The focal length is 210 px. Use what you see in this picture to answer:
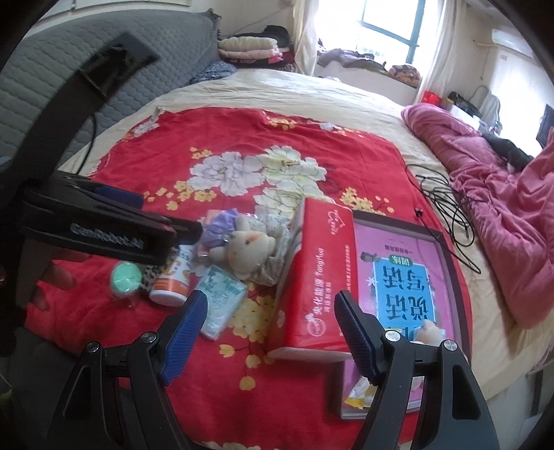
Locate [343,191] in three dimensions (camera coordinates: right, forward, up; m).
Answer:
(0.145, 0.416, 0.093)

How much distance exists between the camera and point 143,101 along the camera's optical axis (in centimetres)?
72.9

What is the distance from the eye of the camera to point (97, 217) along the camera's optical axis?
0.224 ft

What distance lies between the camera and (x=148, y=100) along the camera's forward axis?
2.479 feet

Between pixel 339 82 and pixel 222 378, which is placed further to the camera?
pixel 339 82

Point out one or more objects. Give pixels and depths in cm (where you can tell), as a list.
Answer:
- tissue pack [221,298]: 23.3 cm
- orange-white bottle [173,280]: 22.5 cm
- red tissue box [315,277]: 19.4 cm
- pink-and-blue book [405,284]: 28.5 cm
- pink duvet [501,194]
- green round sponge [126,277]: 21.0 cm

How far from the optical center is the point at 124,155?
1.446ft

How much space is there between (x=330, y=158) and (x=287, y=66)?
5.350ft

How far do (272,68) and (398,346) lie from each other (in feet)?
6.523

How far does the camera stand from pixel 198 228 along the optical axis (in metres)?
0.155

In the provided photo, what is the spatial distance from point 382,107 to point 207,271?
4.417 feet

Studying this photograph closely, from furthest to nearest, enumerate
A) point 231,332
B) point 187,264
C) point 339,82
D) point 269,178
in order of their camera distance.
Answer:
point 339,82 > point 269,178 > point 187,264 > point 231,332

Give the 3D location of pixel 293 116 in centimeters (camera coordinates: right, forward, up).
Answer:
(6.9, 62.8, 40.1)

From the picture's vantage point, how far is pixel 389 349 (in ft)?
0.222

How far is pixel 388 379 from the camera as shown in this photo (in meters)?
0.052

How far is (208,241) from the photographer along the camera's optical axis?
0.858 feet

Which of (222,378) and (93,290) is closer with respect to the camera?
(222,378)

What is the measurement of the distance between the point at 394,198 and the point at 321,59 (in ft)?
8.562
